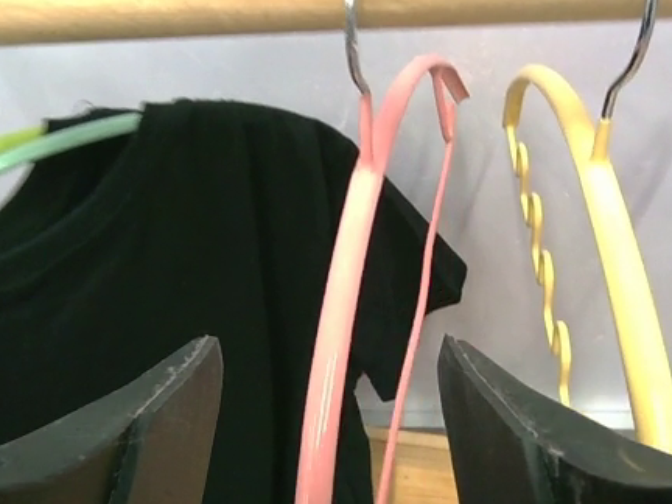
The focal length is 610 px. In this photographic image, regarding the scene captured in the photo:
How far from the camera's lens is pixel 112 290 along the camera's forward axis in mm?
325

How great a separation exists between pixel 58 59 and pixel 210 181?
0.218m

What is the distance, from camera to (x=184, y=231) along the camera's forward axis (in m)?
0.337

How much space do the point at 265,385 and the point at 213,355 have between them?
27.5 cm

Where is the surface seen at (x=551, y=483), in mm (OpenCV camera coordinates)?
(26, 28, 73)

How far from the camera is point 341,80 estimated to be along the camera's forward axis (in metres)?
0.450

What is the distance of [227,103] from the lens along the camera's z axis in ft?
1.103

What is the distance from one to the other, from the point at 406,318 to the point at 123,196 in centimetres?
23.9

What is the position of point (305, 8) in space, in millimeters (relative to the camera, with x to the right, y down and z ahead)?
(-9, -72, 183)

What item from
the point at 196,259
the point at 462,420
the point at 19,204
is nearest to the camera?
the point at 462,420

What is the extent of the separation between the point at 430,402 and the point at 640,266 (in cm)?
55.4

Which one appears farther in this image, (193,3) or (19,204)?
(19,204)

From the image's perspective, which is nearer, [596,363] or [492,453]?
[492,453]

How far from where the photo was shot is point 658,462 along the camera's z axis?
2.79 inches

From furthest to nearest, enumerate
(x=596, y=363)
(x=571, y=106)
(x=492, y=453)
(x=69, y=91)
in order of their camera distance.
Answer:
1. (x=596, y=363)
2. (x=69, y=91)
3. (x=571, y=106)
4. (x=492, y=453)

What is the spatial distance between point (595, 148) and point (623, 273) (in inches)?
1.82

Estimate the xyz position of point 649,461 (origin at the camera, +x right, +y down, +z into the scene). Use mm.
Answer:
(38, 25, 72)

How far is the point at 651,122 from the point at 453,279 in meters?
0.184

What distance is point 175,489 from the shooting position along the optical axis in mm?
109

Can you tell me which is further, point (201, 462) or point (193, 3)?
point (193, 3)

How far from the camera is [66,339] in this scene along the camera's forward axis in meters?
0.318

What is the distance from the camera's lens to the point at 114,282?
0.324 meters

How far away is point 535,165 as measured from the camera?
0.482 meters
